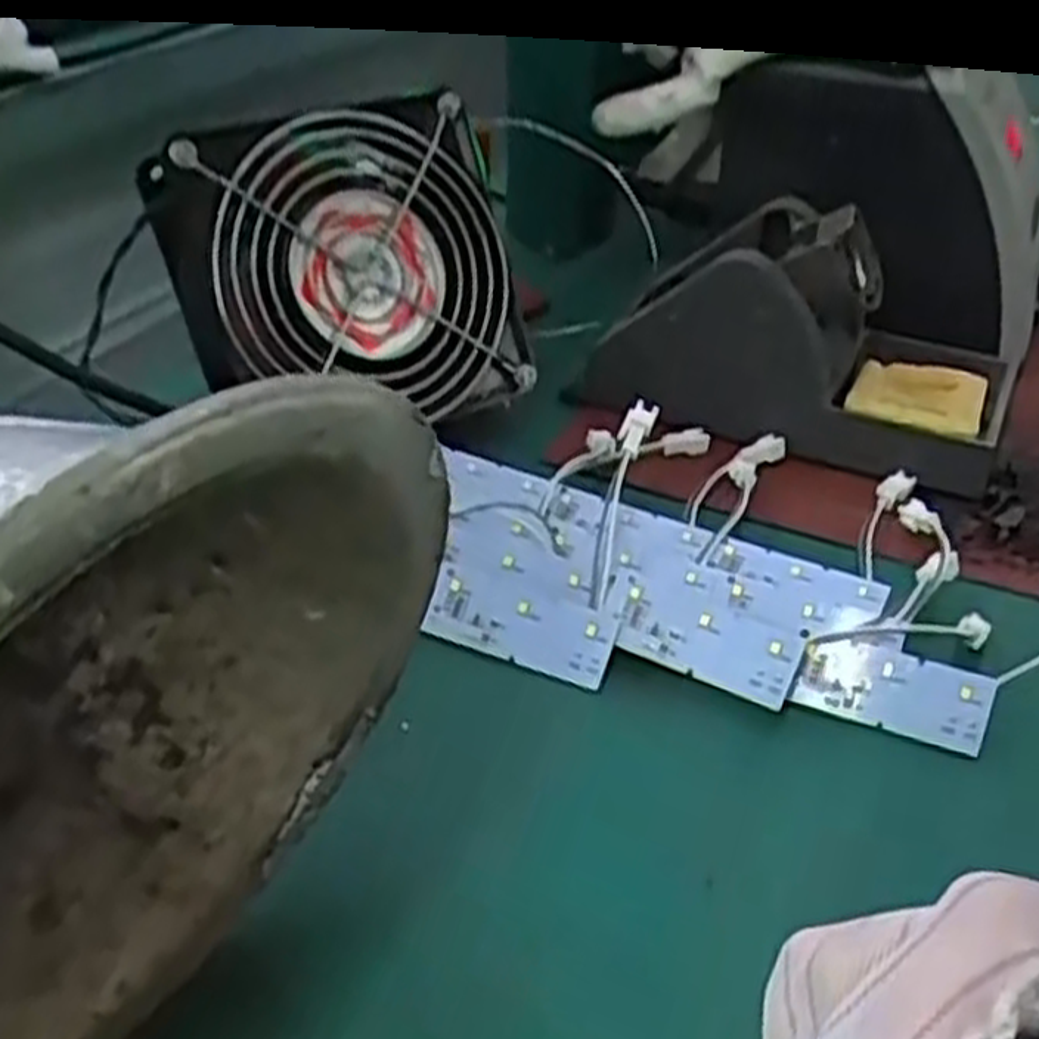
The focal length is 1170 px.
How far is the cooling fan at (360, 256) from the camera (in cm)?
44.9
